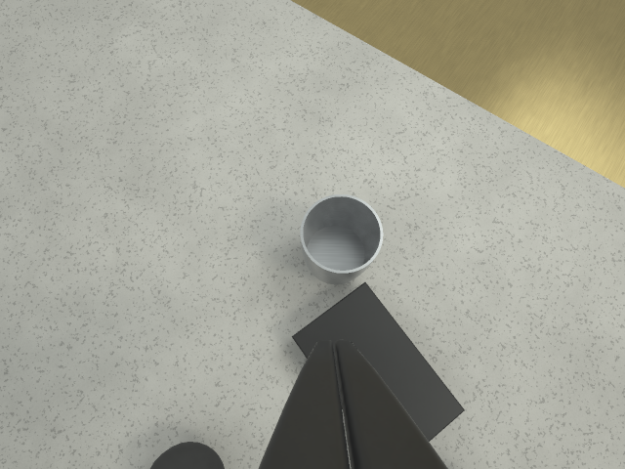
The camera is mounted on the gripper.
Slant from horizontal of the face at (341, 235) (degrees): 0 deg
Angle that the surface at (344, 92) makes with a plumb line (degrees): 90 deg
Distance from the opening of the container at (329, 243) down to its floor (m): 0.044 m
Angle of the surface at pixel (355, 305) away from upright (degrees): 90 deg
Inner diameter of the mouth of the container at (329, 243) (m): 0.041 m
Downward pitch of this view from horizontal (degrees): 73 deg
